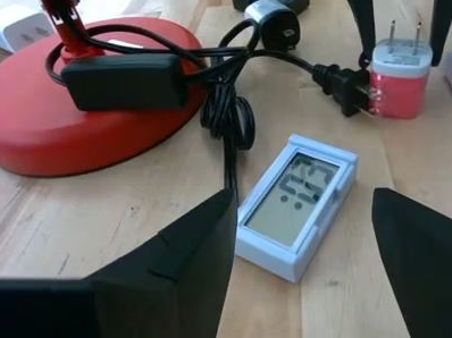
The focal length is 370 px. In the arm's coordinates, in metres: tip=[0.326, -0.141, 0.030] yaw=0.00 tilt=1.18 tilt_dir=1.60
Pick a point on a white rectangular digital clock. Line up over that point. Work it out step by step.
White rectangular digital clock: pixel (289, 209)
Spot straight below the gripper: (308, 271)
Error right in the image ≈ -0.006 m
Error up in the image ≈ 0.024 m
Image right, in the arm's axes = (cos(yaw), sin(yaw)) = (cos(0.00), sin(0.00)) = (1.000, 0.000)
Image up, in the arm's axes = (-sin(yaw), cos(yaw)) = (0.000, 1.000)
Move = error right * image right + error up * image up = -0.006 * (1.000, 0.000) + 0.024 * (0.000, 1.000) = (-0.006, 0.024) m
Goal = tip + move = (0.326, -0.141) + (-0.006, 0.024) = (0.320, -0.117) m
Length of the move = sqrt((-0.006)^2 + 0.024^2) = 0.025 m
Lined up already (within 0.02 m)? 0.025 >= 0.02, so no
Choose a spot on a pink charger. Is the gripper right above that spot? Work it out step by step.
Pink charger: pixel (402, 55)
Spot straight below the gripper: (308, 271)
Error right in the image ≈ 0.057 m
Error up in the image ≈ 0.103 m
Image right, in the arm's axes = (cos(yaw), sin(yaw)) = (cos(0.00), sin(0.00)) = (1.000, 0.000)
Image up, in the arm's axes = (-sin(yaw), cos(yaw)) = (0.000, 1.000)
Move = error right * image right + error up * image up = 0.057 * (1.000, 0.000) + 0.103 * (0.000, 1.000) = (0.057, 0.103) m
Goal = tip + move = (0.326, -0.141) + (0.057, 0.103) = (0.383, -0.038) m
Length of the move = sqrt(0.057^2 + 0.103^2) = 0.118 m
Lined up (within 0.02 m)? 0.118 >= 0.02, so no
